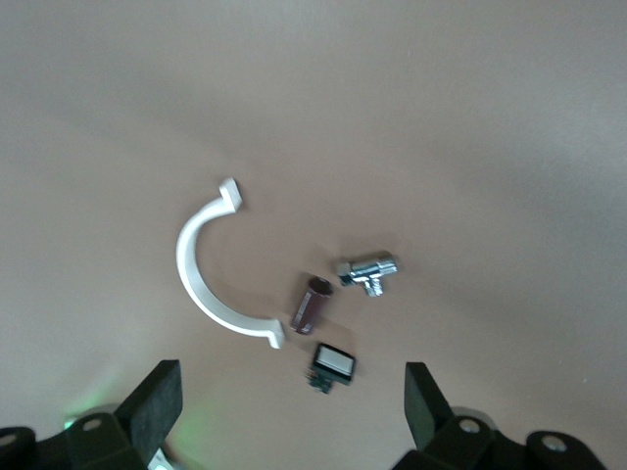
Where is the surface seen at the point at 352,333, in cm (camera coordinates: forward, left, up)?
(44.1, -4.1, -10.9)

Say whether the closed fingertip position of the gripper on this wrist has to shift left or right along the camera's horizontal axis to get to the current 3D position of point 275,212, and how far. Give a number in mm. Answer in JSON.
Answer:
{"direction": "left", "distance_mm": 32}

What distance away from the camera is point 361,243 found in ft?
1.285

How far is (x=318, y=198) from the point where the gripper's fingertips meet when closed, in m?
0.240

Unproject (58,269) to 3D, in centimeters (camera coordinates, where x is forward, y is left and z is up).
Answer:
(48.6, 33.4, -4.0)

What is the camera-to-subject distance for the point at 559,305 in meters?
0.379

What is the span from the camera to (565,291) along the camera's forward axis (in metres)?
0.371

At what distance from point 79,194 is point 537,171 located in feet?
1.564

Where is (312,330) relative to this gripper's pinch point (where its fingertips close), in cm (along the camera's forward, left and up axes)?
(25.7, -0.5, -3.9)

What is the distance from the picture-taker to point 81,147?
0.406 meters

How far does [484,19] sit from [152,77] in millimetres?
297

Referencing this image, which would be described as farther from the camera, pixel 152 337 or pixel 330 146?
pixel 152 337

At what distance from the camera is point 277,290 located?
0.436 metres

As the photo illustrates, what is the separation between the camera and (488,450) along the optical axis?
0.316ft

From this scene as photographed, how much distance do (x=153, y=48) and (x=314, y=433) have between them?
0.501 metres

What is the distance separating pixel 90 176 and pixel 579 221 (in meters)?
0.499

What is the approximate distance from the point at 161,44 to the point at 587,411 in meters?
0.590

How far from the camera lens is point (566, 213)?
0.341 meters

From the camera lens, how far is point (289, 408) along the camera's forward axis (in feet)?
1.679

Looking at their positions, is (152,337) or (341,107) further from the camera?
(152,337)

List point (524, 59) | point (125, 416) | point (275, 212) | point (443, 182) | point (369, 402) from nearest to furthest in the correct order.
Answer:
point (125, 416) → point (524, 59) → point (443, 182) → point (275, 212) → point (369, 402)

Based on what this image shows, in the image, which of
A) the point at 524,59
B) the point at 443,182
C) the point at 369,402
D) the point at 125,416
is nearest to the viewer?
the point at 125,416

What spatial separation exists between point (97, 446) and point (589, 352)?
0.458 m

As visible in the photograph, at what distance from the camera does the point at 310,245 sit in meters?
0.404

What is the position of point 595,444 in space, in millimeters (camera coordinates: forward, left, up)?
(442, -326, -240)

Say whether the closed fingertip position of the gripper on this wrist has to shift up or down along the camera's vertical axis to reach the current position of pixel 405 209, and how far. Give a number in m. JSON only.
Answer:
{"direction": "up", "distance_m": 0.091}
